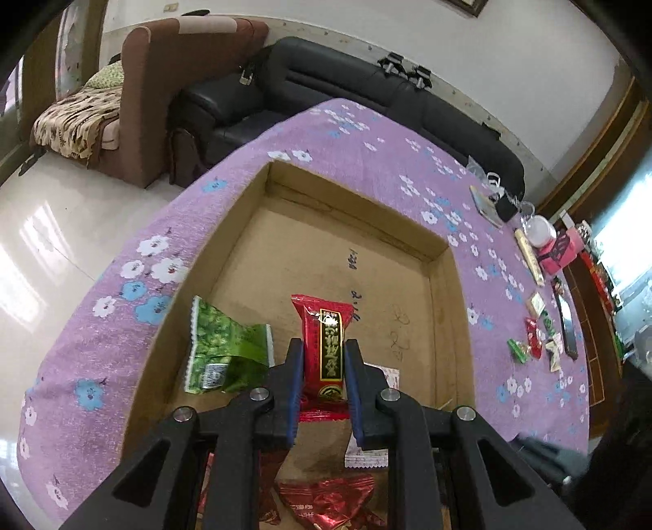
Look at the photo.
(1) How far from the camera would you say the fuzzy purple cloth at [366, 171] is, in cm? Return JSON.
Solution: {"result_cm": 32.1}
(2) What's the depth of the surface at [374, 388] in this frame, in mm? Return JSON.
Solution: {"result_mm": 83}
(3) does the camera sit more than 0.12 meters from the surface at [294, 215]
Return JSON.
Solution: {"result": true}
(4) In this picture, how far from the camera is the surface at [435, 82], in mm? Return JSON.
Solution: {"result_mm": 1051}
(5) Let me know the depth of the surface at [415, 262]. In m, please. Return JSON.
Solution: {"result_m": 0.252}
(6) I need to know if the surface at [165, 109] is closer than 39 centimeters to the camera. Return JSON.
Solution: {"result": false}
